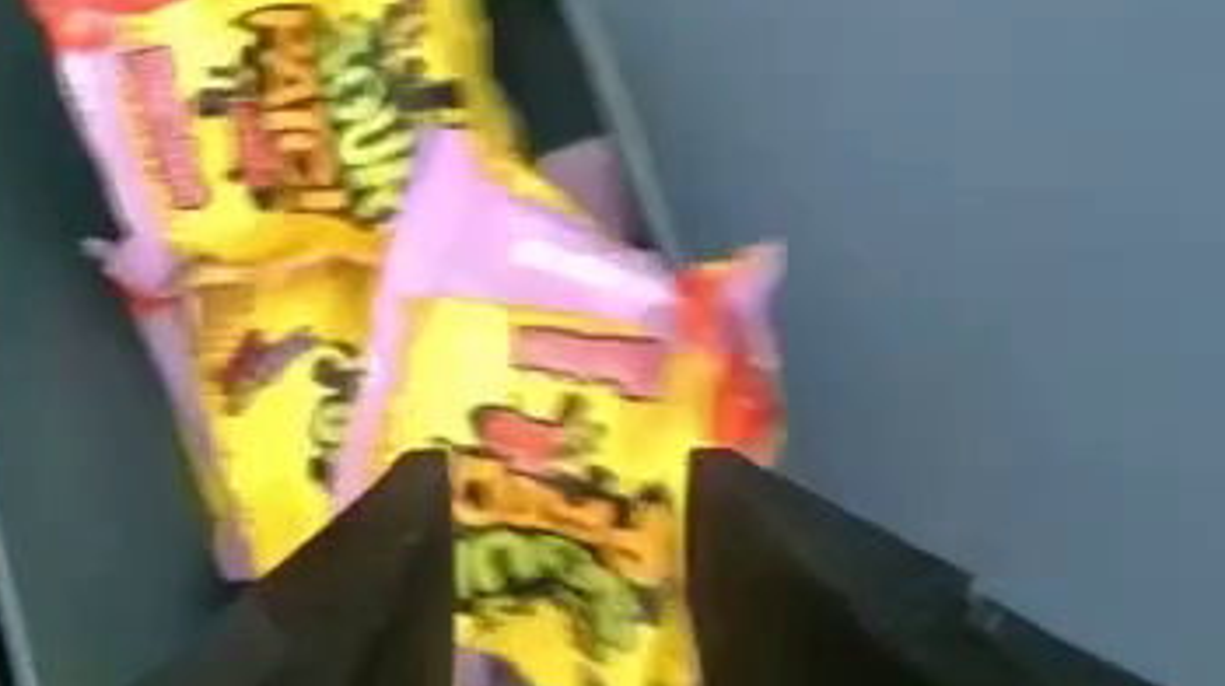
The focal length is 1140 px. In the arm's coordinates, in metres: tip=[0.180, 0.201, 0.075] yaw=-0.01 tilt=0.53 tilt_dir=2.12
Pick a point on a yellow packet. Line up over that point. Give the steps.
Yellow packet: at (554, 505)
Spot straight below the gripper: (620, 500)
Offset right in the image ~ -0.008 m
Offset up in the image ~ 0.000 m
Image right, in the arm's axes = (cos(yaw), sin(yaw)) = (cos(-0.01), sin(-0.01)) = (1.000, -0.010)
Image up, in the arm's axes = (-sin(yaw), cos(yaw)) = (0.010, 1.000)
Move = offset right * image right + offset up * image up = -0.008 * (1.000, -0.010) + 0.000 * (0.010, 1.000) = (-0.008, 0.000) m
Target = tip + move = (0.180, 0.201) + (-0.008, 0.000) = (0.172, 0.201) m
Length of the move = sqrt((-0.008)**2 + 0.000**2) = 0.008 m
Lined up before moving (within 0.02 m)? 0.008 < 0.02, so yes
